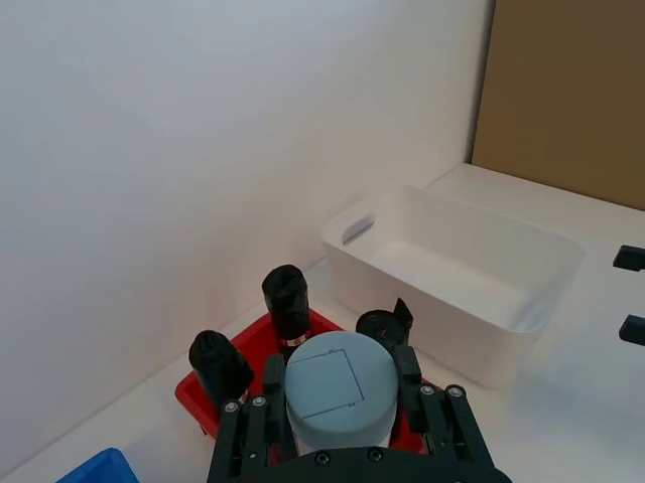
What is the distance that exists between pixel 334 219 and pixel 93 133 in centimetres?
32.5

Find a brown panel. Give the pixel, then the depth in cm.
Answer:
(564, 91), 74.0 cm

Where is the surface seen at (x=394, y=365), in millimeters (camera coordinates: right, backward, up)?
(30, -172, -57)

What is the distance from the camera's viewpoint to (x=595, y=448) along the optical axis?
1.326 feet

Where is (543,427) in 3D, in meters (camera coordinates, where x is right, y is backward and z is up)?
(0.237, -0.425, -0.207)

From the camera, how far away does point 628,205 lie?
75.0cm

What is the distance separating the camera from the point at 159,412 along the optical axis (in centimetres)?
47.5

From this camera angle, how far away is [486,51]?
2.748 ft

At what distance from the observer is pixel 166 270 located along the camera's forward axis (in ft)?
1.552

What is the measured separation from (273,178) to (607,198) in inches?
26.10

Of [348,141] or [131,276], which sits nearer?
[131,276]

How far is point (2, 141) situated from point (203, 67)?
193 millimetres

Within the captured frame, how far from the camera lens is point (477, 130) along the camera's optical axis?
35.20 inches

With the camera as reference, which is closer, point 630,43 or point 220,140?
point 220,140

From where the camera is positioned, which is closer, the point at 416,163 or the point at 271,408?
the point at 271,408

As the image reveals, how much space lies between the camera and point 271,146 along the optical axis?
519 mm

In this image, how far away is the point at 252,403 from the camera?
0.520 ft

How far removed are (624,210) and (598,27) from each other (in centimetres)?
33.2

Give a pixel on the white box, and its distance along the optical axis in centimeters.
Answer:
(459, 273), 61.9 centimeters
